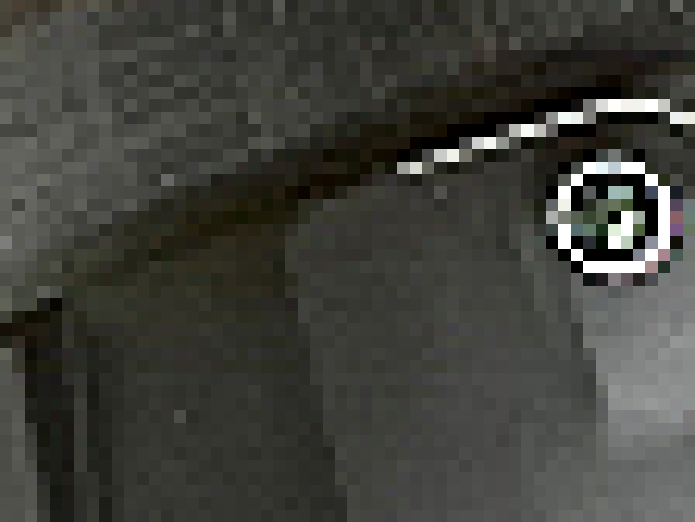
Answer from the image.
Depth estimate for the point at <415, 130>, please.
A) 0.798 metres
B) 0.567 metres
A) 0.798 metres
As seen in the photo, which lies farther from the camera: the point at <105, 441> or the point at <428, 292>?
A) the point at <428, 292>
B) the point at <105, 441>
B) the point at <105, 441>
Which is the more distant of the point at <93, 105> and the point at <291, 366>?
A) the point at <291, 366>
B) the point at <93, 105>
B) the point at <93, 105>
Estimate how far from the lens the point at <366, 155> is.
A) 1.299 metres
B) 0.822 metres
B) 0.822 metres
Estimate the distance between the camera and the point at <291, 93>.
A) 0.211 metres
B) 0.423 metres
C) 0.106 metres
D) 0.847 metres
D) 0.847 metres
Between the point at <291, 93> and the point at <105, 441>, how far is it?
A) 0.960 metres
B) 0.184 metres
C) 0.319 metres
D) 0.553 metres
C) 0.319 metres
